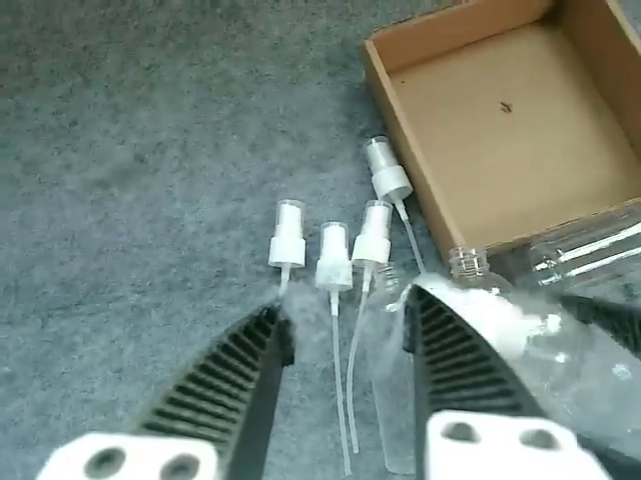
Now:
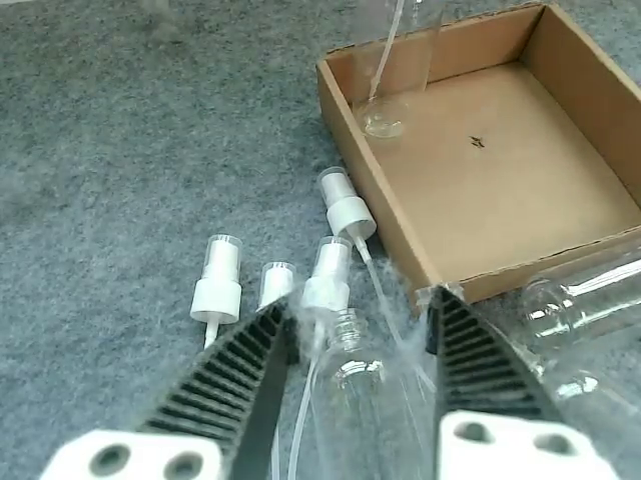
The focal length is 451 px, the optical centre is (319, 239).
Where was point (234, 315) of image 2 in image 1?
[301, 263]
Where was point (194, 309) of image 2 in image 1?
[270, 260]
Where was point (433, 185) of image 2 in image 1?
[462, 148]
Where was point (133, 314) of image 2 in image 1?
[222, 260]
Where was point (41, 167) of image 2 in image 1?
[130, 135]
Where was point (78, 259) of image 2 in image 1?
[173, 216]
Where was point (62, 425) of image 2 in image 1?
[183, 341]
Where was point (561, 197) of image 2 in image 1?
[573, 159]
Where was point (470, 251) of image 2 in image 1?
[490, 208]
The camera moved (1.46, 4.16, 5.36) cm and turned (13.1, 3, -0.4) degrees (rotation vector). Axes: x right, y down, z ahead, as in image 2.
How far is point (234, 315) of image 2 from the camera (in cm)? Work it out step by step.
Same point in image 1: (301, 263)
Lens distortion: small
With the camera's turn undone = (301, 263) rotated by (-13.1, -3, 0.4) degrees = (275, 370)
Parallax in y = 370 - 315 = 55 px
Pixels from centre = 370 - 239 = 131 px
Depth = (focal length × move down - pixels from centre × move ahead) / parallax = (451 × 4.16 - 131 × 5.36) / 55 = (1876.16 - 702.16) / 55 = 1174 / 55 = 21.3 cm
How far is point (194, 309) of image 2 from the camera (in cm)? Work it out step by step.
Same point in image 1: (270, 260)
Lens distortion: small
With the camera's turn undone = (270, 260) rotated by (-13.1, -3, 0.4) degrees = (243, 366)
Parallax in y = 366 - 309 = 57 px
Pixels from centre = 366 - 239 = 127 px
Depth = (focal length × move down - pixels from centre × move ahead) / parallax = (451 × 4.16 - 127 × 5.36) / 57 = (1876.16 - 680.72) / 57 = 1195.44 / 57 = 21.0 cm
